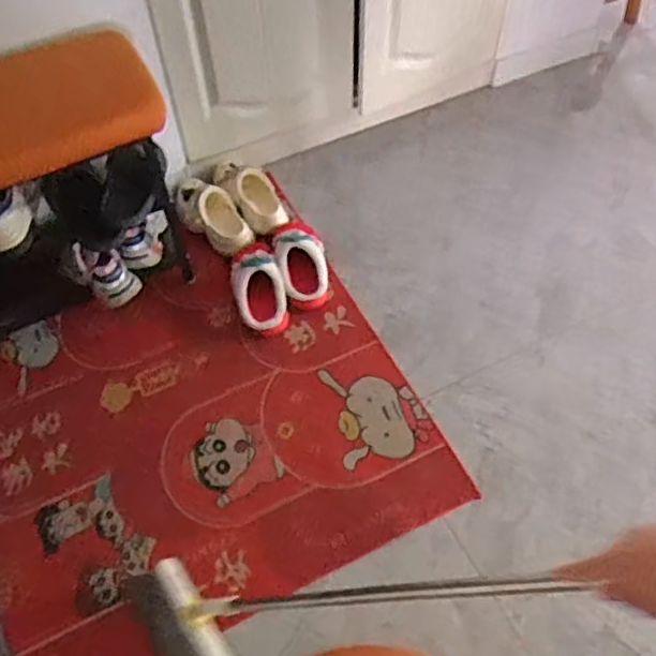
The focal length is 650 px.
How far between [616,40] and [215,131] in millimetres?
1388

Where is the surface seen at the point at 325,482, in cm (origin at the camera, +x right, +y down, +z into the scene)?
(-0.5, 29.4, 123.5)

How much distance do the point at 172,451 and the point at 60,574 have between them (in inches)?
11.25

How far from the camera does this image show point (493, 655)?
1068 millimetres

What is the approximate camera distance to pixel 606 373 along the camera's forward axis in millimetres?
1366

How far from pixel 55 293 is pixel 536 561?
1118 mm

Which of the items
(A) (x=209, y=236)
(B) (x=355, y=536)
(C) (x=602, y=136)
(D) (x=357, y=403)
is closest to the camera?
(B) (x=355, y=536)

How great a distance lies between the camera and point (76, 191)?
1.31 m

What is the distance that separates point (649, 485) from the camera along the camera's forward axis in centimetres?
120.5

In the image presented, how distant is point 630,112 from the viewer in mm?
1886

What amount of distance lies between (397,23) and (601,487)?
1169mm

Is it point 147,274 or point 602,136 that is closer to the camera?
point 147,274

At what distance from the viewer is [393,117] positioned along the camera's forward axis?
1789 mm

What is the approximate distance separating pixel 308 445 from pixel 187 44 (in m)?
0.92

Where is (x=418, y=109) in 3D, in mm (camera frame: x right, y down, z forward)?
(250, -602, 1798)

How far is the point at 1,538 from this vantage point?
3.870 ft

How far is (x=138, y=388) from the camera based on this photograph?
1370 millimetres

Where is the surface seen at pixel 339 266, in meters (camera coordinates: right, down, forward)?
(0.027, -0.149, 1.574)

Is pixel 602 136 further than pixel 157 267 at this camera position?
Yes

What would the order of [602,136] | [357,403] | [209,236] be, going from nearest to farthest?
[357,403] → [209,236] → [602,136]

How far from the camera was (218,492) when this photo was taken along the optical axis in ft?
4.05

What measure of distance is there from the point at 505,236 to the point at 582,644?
92.2cm
